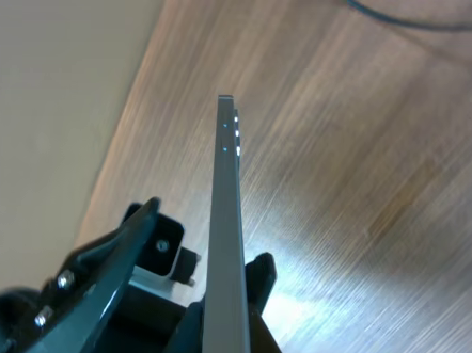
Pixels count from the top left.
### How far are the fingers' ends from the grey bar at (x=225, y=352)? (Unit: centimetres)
Approx. 2.8 cm

